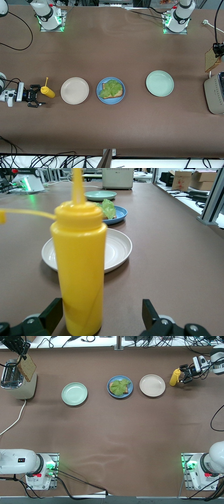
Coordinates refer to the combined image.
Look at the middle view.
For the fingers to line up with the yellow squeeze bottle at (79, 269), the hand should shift 0.017m to the left.
